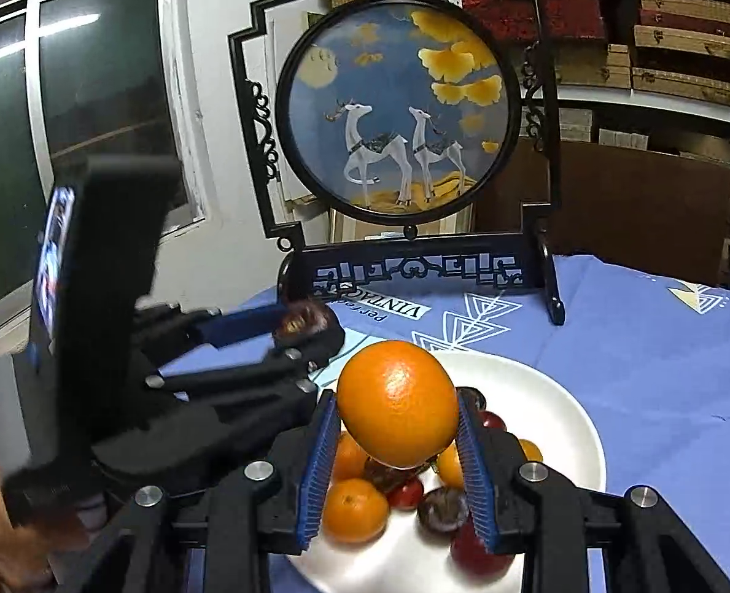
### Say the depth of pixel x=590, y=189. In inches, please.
about 37.0 in

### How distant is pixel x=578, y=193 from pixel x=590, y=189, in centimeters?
about 4.0 cm

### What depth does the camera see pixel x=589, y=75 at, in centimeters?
about 79.5 cm

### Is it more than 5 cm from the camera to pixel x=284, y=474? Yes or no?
yes

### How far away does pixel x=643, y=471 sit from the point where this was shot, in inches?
about 8.6 in

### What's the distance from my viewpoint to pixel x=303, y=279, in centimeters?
about 54.9 cm

